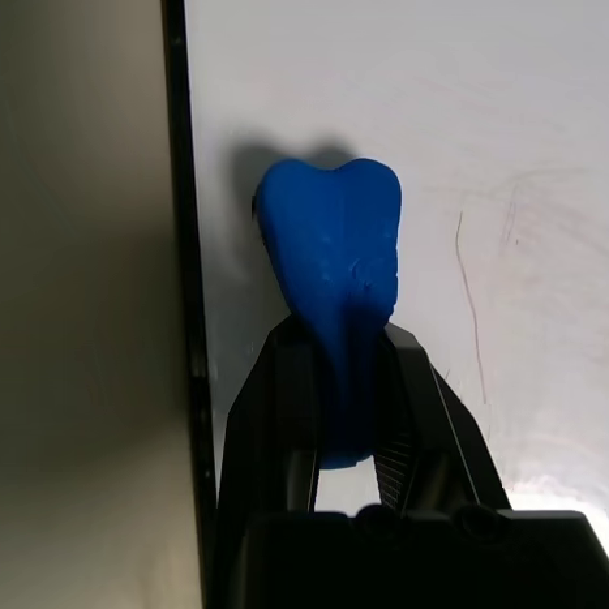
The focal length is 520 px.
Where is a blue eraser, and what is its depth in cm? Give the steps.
Position in the image: (327, 221)
Edges: (328, 170), (328, 467)
Apparent span = 467 − 170 = 297 px
Real span ≈ 6.8 cm
Distance from the camera = focal length × real span / apparent span = 520 × 6.8 / 297 = 11.9 cm
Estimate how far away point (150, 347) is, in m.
0.14
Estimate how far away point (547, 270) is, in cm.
15.7
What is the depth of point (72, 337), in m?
0.14
